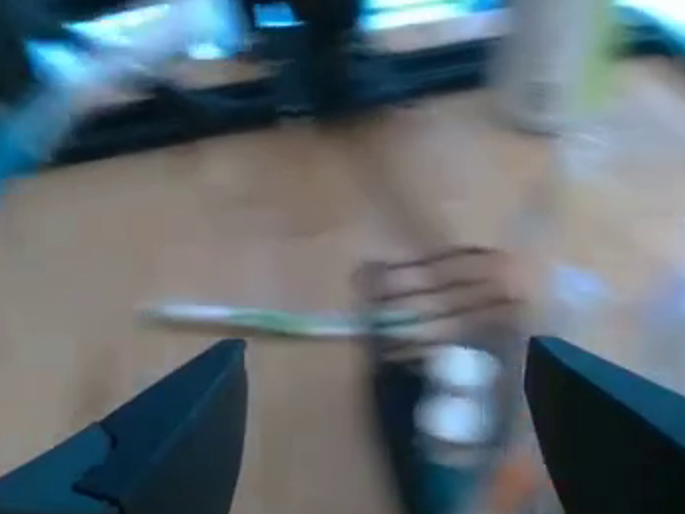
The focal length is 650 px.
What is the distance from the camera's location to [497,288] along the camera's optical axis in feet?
1.518

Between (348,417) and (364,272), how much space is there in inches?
4.99

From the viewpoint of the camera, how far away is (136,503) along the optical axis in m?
0.060

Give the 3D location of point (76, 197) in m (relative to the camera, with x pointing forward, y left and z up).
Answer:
(0.580, 0.242, 0.054)

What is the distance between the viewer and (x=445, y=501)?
0.259 metres

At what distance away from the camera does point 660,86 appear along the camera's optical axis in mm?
658

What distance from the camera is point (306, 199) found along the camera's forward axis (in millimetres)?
556

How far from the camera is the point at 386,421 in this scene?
0.378 metres

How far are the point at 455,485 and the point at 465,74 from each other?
0.511m

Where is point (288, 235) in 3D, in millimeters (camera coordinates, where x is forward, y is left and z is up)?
(523, 44, 18)

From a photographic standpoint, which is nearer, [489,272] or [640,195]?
[489,272]

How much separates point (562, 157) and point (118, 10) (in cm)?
64.3

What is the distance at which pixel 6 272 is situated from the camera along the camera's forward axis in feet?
1.671

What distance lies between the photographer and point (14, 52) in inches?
7.90

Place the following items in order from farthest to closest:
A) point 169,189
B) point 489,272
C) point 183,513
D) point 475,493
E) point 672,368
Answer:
point 169,189 → point 489,272 → point 672,368 → point 475,493 → point 183,513

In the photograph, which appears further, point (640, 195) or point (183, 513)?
point (640, 195)

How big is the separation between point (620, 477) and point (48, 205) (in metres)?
0.584

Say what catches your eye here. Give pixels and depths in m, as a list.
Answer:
- caddy [453, 411]: 0.271 m
